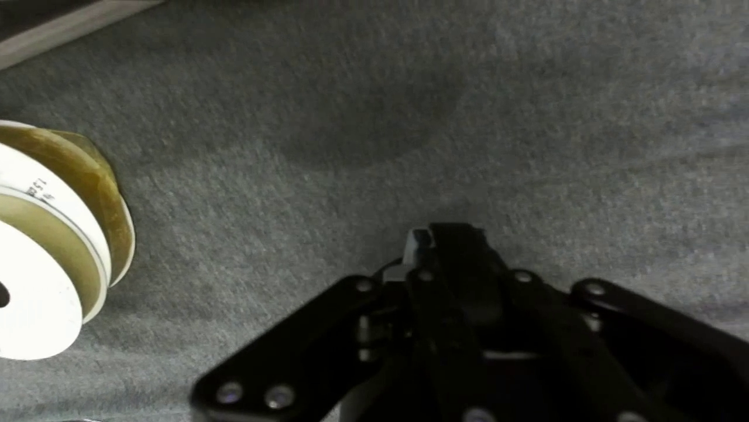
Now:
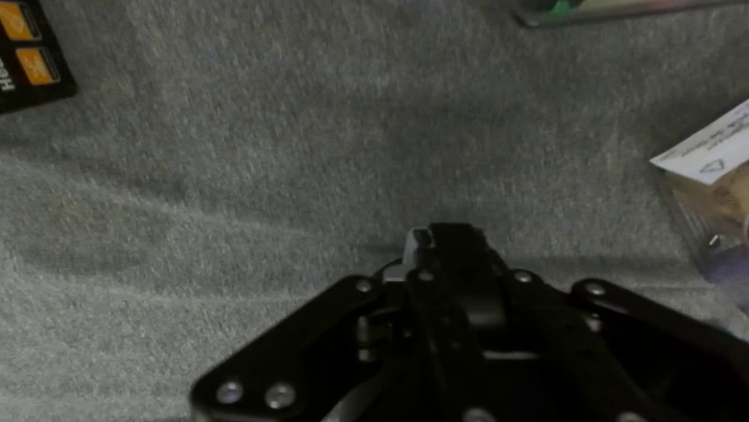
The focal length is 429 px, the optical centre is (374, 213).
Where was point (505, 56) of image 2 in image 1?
out of view
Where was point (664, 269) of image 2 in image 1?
out of view
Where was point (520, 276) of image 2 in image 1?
on the gripper
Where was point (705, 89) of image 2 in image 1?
out of view
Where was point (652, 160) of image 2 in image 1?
out of view
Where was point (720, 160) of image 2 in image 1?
out of view
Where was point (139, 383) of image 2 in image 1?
hidden
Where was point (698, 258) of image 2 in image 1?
out of view
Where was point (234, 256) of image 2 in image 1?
[536, 130]
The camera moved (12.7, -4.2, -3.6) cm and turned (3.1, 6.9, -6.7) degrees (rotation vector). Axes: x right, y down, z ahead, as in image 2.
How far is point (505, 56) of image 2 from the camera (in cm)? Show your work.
Same point in image 1: out of view, so can't triangulate
Depth by eye ≈ 19.3 cm
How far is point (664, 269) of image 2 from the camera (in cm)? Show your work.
Same point in image 1: out of view, so can't triangulate
Depth by eye ≈ 23.9 cm
